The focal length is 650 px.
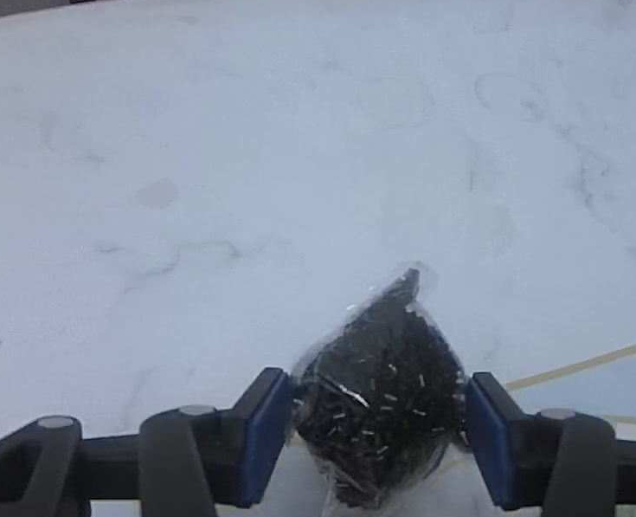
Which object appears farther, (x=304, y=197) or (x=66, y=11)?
(x=66, y=11)

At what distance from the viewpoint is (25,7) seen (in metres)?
0.993

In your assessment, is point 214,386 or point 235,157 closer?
point 214,386

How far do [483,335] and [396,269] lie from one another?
0.049m

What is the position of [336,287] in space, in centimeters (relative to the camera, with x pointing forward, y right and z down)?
(28.0, 0.8, 1.2)

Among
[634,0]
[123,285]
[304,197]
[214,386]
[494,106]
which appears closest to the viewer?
[214,386]

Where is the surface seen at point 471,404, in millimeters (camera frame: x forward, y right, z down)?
(140, 34, 33)

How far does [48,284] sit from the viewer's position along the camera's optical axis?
0.888 ft

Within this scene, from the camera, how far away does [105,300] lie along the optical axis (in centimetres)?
26.9

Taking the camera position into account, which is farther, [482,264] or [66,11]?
[66,11]

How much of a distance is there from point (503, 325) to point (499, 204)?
0.227ft

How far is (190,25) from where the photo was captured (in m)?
0.380

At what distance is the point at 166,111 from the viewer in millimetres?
336

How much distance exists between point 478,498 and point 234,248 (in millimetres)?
149

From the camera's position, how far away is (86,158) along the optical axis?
31.3cm

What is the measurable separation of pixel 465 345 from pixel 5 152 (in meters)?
0.251

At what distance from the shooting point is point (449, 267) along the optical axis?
0.290m

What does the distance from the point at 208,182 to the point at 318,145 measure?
6.0cm

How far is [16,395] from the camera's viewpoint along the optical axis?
0.241 metres

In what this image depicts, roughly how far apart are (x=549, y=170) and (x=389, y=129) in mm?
89

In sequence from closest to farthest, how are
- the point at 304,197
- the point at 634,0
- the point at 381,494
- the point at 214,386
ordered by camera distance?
the point at 381,494 → the point at 214,386 → the point at 304,197 → the point at 634,0

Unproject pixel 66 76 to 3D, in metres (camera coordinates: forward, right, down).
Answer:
(0.348, -0.150, -0.104)

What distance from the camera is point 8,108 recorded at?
1.085 ft
